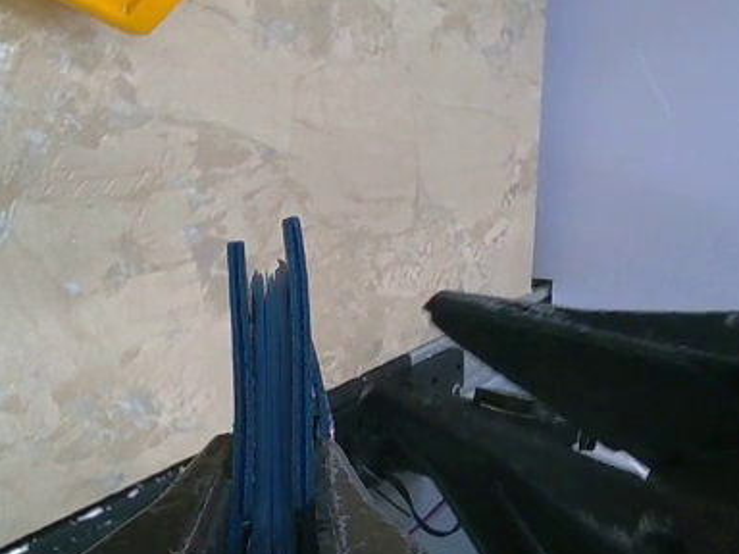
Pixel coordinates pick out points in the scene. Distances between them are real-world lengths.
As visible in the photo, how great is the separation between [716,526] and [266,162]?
1.095ft

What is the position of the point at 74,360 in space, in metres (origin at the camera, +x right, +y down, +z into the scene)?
(-0.137, 0.039, 0.336)

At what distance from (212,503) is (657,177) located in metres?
0.680

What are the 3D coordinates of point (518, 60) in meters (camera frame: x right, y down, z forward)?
(0.130, -0.190, 0.683)

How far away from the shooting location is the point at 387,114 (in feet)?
1.717

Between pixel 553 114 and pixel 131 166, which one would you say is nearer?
pixel 131 166

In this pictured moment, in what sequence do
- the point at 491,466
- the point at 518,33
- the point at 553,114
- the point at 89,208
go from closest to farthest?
the point at 491,466
the point at 89,208
the point at 518,33
the point at 553,114

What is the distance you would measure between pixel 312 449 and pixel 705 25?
0.663 m

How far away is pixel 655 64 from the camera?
691 millimetres

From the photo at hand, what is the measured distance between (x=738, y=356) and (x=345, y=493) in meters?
0.102

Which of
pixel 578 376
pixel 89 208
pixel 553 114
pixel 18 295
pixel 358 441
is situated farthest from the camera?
pixel 553 114

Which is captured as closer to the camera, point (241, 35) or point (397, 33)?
point (241, 35)

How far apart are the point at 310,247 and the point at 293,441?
0.357 metres

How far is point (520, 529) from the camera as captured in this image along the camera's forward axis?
6.65 inches

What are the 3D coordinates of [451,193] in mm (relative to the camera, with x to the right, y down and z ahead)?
(64, -66, 611)

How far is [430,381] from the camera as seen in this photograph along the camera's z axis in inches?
23.86

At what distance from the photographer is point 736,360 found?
0.542 ft

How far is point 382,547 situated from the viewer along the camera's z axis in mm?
88

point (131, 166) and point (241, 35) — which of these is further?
point (241, 35)

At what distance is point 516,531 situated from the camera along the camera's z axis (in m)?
0.170

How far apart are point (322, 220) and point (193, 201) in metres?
0.110

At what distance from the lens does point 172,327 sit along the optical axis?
38.3cm

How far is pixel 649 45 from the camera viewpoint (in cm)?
69.1
